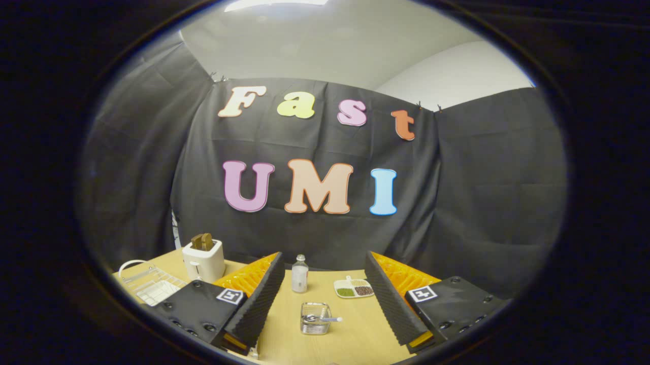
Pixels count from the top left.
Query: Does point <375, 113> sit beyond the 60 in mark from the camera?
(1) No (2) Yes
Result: 1
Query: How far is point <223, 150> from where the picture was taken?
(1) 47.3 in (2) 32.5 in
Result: 2
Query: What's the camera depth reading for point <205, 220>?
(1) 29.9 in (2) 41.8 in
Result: 1
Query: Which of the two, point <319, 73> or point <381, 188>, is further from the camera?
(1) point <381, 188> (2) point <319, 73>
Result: 2
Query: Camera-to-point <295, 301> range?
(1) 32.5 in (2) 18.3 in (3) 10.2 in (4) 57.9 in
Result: 2
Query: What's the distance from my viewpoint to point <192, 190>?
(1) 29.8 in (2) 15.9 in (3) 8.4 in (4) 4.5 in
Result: 1
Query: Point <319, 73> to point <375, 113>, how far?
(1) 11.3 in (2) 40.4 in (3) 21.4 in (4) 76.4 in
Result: 4
